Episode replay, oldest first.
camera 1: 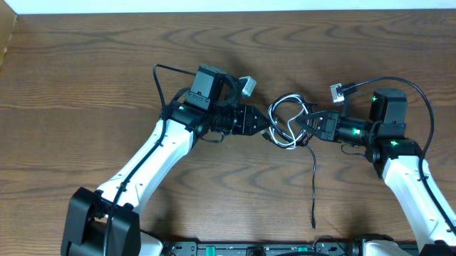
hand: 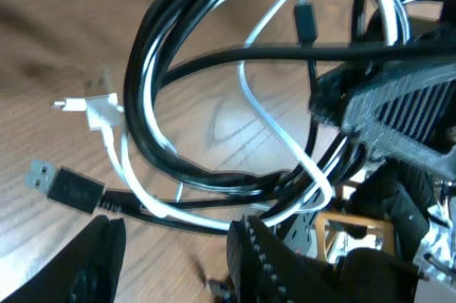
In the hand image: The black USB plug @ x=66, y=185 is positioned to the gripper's left.
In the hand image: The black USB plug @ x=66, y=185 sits 141 mm from the camera.
